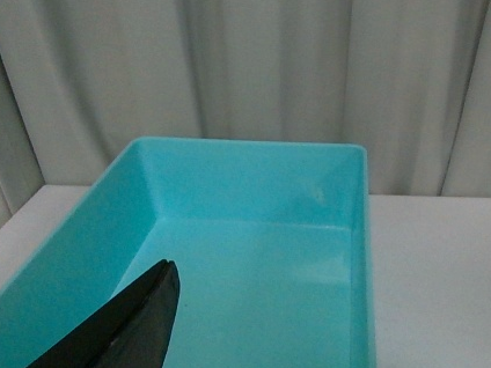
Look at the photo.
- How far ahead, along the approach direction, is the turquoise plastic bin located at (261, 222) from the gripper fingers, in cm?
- 33.4 centimetres.
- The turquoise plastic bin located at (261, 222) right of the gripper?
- No.
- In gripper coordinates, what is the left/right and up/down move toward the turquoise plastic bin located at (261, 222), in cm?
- 6.9 centimetres left, 24.0 centimetres down.
